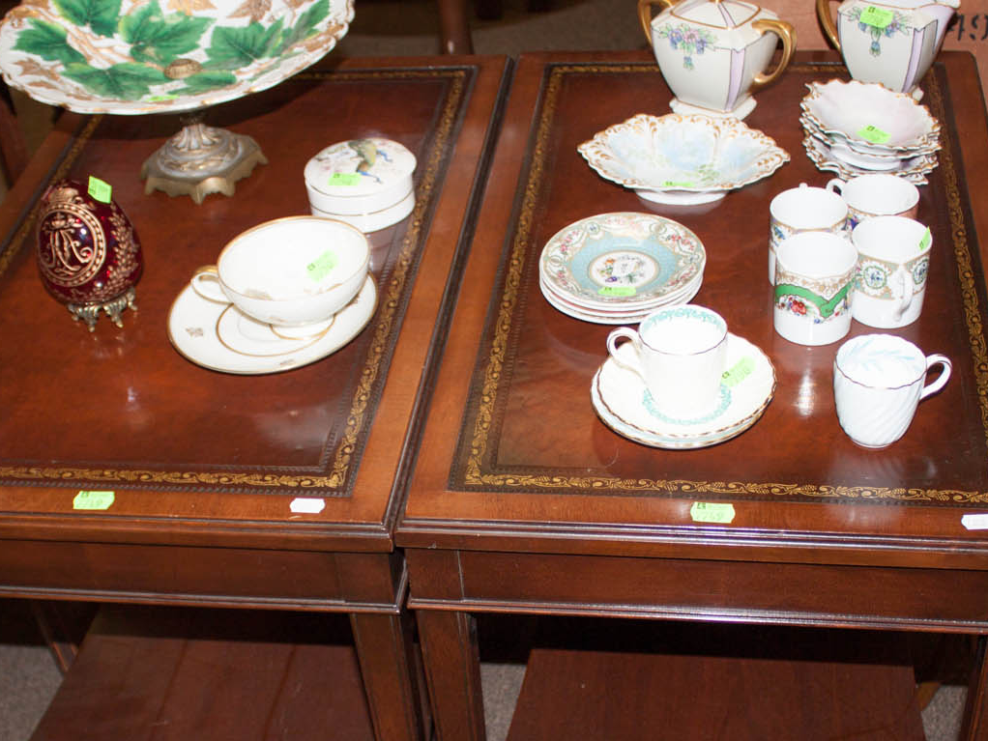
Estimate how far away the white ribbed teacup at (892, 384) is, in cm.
106.9
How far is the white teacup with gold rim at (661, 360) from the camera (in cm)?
110.3
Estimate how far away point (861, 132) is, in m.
1.41
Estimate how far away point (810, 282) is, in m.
1.17
